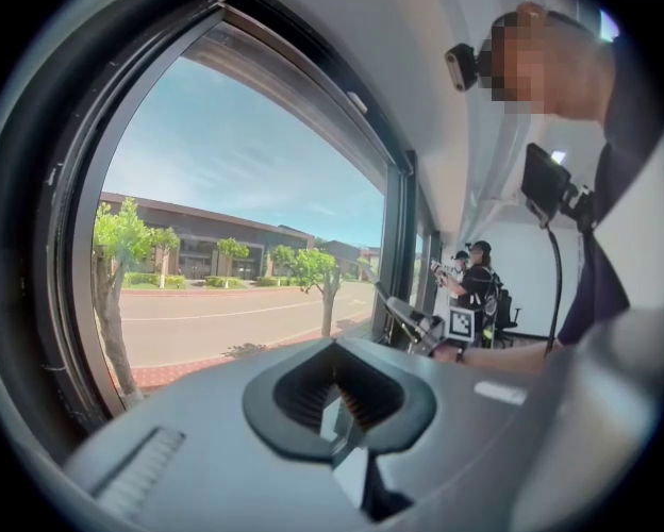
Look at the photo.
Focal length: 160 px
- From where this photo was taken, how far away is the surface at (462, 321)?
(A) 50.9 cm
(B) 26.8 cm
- B
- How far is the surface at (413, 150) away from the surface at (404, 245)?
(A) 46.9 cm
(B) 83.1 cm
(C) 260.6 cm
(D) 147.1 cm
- A
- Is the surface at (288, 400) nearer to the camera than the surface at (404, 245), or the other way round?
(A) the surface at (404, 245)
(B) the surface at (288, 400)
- B
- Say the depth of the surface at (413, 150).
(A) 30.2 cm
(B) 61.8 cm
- B
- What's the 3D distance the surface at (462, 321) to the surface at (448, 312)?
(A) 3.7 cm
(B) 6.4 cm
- A
